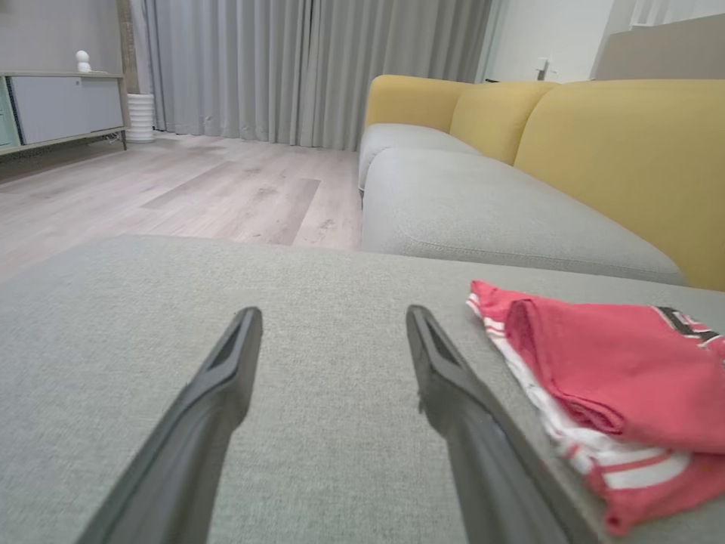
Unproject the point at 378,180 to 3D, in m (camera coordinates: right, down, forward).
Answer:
(0.049, -0.285, 1.169)

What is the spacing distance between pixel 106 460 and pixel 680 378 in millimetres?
327

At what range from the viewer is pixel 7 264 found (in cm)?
101.5

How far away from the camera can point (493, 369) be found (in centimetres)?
26.9

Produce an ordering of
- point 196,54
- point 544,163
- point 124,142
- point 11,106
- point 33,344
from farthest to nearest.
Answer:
1. point 196,54
2. point 124,142
3. point 11,106
4. point 544,163
5. point 33,344

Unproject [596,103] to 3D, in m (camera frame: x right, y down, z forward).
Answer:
(0.688, -0.494, 1.136)

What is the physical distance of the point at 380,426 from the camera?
8.45 inches

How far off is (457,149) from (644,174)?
3.311 ft

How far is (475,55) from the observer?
334.5 cm

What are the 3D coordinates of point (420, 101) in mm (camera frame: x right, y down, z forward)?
(399, -1189, 2652)

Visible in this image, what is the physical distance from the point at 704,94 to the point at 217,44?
359.2 cm

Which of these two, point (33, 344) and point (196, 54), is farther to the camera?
point (196, 54)

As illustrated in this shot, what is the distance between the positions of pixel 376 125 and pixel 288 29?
1458 mm

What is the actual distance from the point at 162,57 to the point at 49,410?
405.7cm

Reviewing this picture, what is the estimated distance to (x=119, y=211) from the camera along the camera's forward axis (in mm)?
1492

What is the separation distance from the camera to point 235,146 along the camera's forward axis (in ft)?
10.34

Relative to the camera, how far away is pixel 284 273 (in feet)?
1.23

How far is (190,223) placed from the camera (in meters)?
1.48

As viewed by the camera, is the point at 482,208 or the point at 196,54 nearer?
the point at 482,208

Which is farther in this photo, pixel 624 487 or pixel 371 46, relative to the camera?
pixel 371 46

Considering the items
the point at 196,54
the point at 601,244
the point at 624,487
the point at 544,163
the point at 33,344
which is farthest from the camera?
the point at 196,54

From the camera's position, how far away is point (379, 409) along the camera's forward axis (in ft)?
0.74

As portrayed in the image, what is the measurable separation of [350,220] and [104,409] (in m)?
1.59
